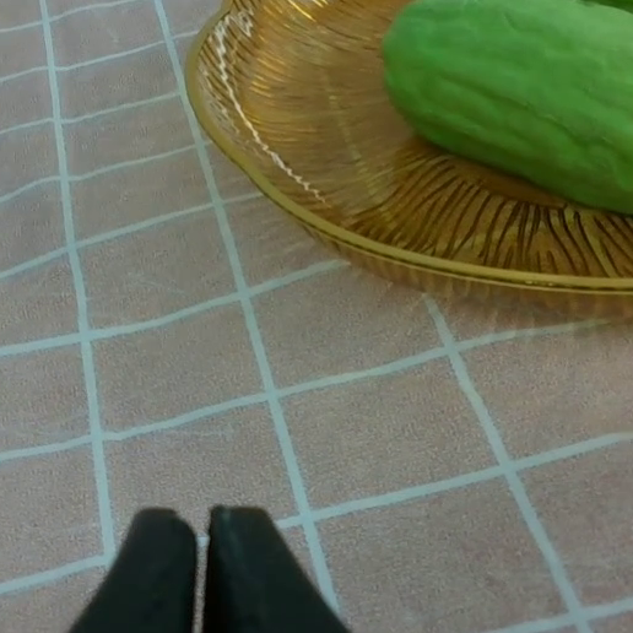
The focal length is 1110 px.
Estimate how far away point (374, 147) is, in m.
0.353
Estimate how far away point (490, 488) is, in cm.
25.5
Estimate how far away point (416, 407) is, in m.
0.276
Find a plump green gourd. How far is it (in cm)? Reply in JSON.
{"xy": [557, 88], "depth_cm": 28.8}
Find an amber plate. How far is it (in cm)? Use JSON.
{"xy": [448, 227], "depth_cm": 32.0}
